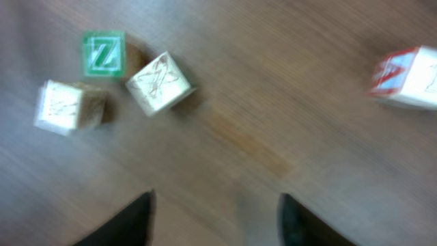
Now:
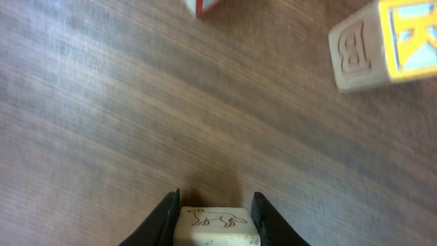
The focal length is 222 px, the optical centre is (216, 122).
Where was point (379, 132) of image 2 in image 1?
out of view
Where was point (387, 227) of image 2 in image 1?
out of view
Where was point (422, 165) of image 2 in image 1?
out of view
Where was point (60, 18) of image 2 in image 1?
out of view
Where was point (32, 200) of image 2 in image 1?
[304, 69]
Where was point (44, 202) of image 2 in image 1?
[310, 71]
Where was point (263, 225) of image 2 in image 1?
on the gripper
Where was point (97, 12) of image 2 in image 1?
out of view
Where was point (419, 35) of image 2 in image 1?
out of view
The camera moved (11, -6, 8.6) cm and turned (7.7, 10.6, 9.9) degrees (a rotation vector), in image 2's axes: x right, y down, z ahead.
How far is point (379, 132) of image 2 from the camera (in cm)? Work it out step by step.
Match in image 1: out of view, so can't triangulate
Estimated depth ~ 11.5 cm
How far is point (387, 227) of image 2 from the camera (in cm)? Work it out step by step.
Match in image 1: out of view, so can't triangulate
Estimated depth ~ 11.5 cm
